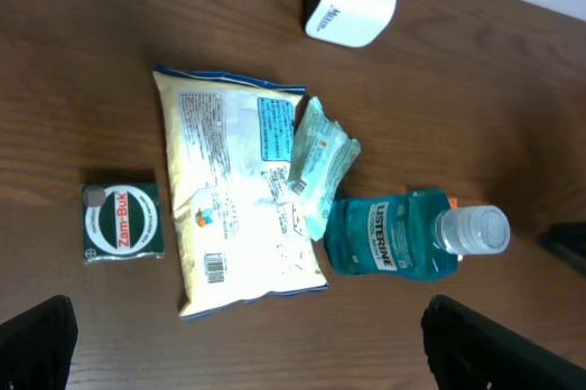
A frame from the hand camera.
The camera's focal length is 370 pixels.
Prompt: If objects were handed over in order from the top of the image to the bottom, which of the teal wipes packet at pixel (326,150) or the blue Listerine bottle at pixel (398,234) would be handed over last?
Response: the blue Listerine bottle

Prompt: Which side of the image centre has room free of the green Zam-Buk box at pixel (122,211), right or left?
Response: right

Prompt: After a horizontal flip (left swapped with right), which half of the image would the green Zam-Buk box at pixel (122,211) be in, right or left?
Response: right

